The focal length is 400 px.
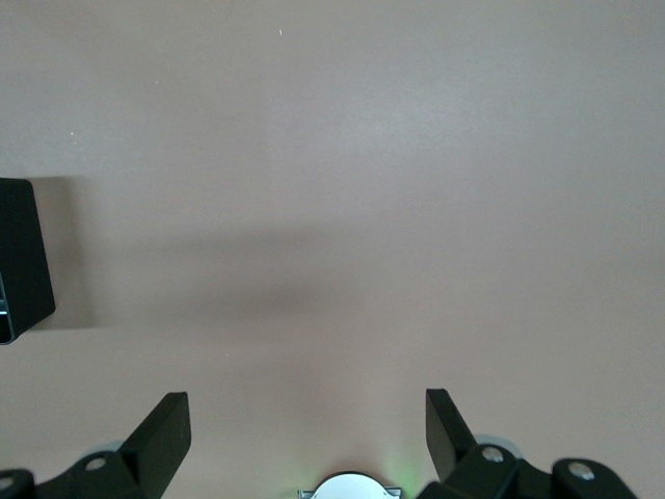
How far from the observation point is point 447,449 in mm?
121

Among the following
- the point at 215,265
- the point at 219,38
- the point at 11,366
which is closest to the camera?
the point at 219,38

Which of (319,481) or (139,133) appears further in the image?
(319,481)

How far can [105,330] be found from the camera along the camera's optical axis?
682 mm

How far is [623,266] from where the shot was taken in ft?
2.09

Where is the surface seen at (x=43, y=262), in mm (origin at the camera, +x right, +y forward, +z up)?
(-467, 636, -18)

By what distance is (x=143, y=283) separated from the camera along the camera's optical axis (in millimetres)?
664

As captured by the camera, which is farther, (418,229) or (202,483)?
(202,483)

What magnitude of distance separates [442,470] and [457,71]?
581mm

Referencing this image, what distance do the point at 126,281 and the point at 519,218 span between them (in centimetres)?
64.3

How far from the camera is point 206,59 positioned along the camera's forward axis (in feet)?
1.93

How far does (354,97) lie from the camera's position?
594 millimetres

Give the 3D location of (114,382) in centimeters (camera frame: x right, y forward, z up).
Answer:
(-38.8, 70.3, -23.1)

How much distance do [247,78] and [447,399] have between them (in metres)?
0.57

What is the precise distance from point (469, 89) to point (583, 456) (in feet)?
2.19

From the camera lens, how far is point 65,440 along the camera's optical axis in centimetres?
73.0

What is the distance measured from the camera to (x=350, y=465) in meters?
0.73

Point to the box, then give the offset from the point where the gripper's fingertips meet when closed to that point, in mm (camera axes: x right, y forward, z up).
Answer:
(21, 261), offset (-452, 423, 45)
